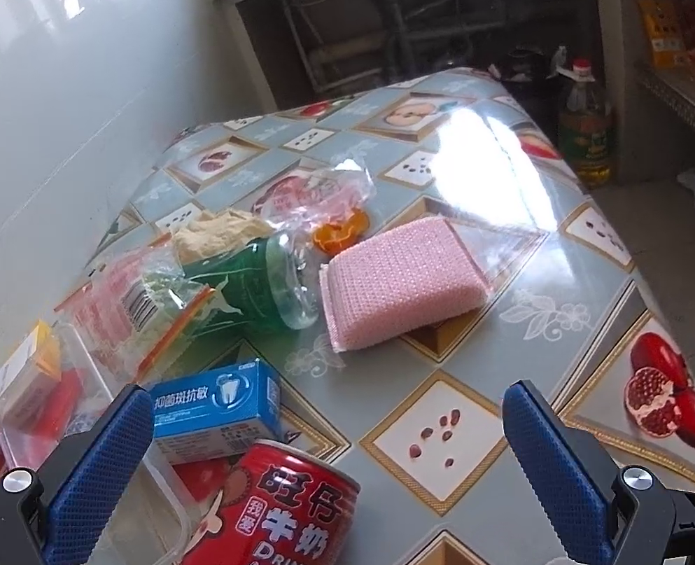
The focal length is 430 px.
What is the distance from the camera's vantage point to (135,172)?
2.118 ft

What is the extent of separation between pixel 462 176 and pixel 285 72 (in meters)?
1.110

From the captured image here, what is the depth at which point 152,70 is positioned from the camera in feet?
2.292

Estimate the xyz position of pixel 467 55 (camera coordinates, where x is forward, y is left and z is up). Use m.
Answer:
(1.267, -0.408, 0.757)

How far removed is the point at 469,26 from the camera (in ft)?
3.893

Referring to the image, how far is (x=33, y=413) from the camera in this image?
0.870ft

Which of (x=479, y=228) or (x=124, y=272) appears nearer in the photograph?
(x=124, y=272)

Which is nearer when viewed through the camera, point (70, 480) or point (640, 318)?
point (70, 480)

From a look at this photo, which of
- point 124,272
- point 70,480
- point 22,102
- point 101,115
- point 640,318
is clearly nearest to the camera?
point 70,480

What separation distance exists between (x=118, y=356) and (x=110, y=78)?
1.827 feet

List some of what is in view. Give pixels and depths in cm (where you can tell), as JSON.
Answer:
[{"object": "red milk can", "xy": [267, 540], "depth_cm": 14.9}, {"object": "green bottle", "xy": [250, 281], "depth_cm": 27.3}, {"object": "clear plastic container", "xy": [124, 547]}, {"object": "pink sponge", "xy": [400, 277], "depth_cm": 27.9}, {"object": "table", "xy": [565, 232], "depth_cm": 29.7}, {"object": "blue toothpaste box", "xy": [218, 407], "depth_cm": 24.0}]

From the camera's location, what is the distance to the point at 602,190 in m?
0.987

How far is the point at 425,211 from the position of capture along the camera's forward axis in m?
0.371

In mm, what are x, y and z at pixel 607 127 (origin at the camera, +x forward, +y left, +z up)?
(894, -659, 383)

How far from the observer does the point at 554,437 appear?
3.24 inches

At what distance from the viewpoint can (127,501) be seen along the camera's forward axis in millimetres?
240

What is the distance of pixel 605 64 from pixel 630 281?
36.22 inches

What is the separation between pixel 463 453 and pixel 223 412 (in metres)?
0.137
